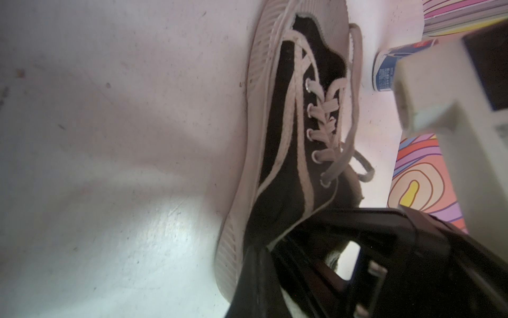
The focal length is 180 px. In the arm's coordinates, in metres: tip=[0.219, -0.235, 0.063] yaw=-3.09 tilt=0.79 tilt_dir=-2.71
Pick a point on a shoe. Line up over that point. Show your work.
Shoe: pixel (299, 175)
Where the gripper would land: (208, 220)
Error right in the image ≈ 0.033 m
Error up in the image ≈ 0.037 m
Image right, in the arm's axes = (cos(yaw), sin(yaw)) = (cos(-3.09), sin(-3.09)) = (-0.999, -0.052)
Image up, in the arm's axes = (-sin(yaw), cos(yaw)) = (0.052, -0.999)
Move = error right * image right + error up * image up = 0.033 * (-0.999, -0.052) + 0.037 * (0.052, -0.999) = (-0.031, -0.039) m
Goal = tip + move = (0.219, -0.235) + (-0.031, -0.039) = (0.188, -0.274) m
Length of the move = sqrt((-0.031)^2 + (-0.039)^2) = 0.050 m
Lined up already (within 0.02 m)? 0.050 >= 0.02, so no
